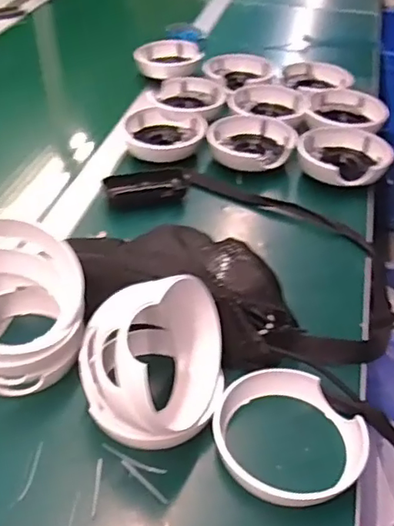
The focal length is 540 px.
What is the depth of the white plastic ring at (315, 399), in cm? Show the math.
Edge pixels: (213, 438), (369, 438)
Real size ≈ 12.6 cm
Apparent size = 369 - 213 = 156 px
Distance = focal length · real size / apparent size = 540 · 12.6 / 156 = 43.6 cm
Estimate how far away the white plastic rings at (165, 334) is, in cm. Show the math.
Edge pixels: (157, 280), (157, 450)
Real size ≈ 13.6 cm
Apparent size = 450 - 280 = 170 px
Distance = focal length · real size / apparent size = 540 · 13.6 / 170 = 43.2 cm
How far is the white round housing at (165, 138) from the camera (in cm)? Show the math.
Edge pixels: (123, 129), (207, 129)
Real size ≈ 12.3 cm
Apparent size = 207 - 123 = 84 px
Distance = focal length · real size / apparent size = 540 · 12.3 / 84 = 79.1 cm
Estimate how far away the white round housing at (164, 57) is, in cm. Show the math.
Edge pixels: (135, 64), (202, 52)
Real size ≈ 12.3 cm
Apparent size = √((202 - 135)² + (64 - 52)²) = 68 px
Distance = focal length · real size / apparent size = 540 · 12.3 / 68 = 97.7 cm
